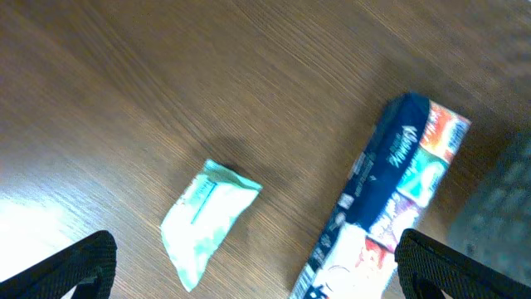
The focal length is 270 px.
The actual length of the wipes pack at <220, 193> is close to 4.6 inches.
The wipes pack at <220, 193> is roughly 2.6 inches across.
